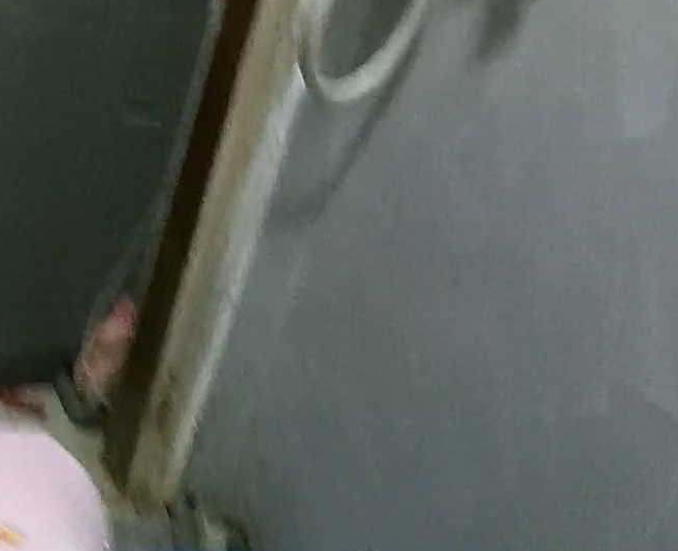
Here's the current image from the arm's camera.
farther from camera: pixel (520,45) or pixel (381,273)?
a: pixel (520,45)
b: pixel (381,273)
b
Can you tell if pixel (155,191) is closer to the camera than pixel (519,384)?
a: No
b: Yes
a
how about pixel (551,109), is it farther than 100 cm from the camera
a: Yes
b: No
b
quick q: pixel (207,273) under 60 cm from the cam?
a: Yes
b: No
b
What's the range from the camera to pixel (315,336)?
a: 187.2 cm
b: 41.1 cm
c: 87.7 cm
c
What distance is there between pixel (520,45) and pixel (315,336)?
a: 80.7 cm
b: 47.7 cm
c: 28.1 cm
b
